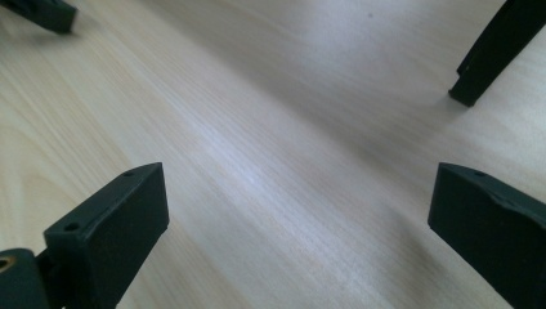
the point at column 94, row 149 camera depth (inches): 6.6
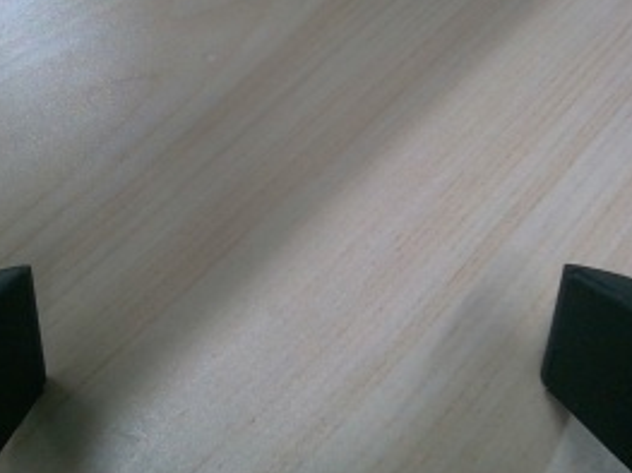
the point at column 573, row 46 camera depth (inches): 8.4
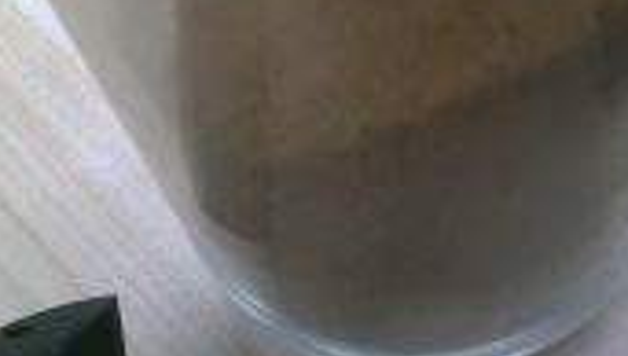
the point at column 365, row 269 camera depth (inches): 3.4
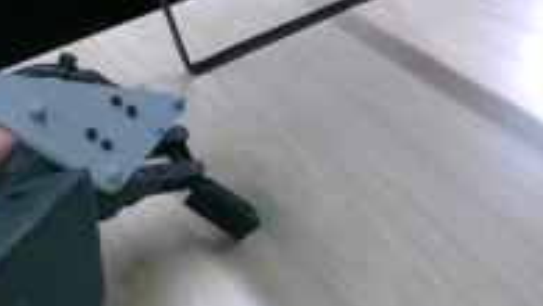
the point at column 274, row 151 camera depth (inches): 16.2
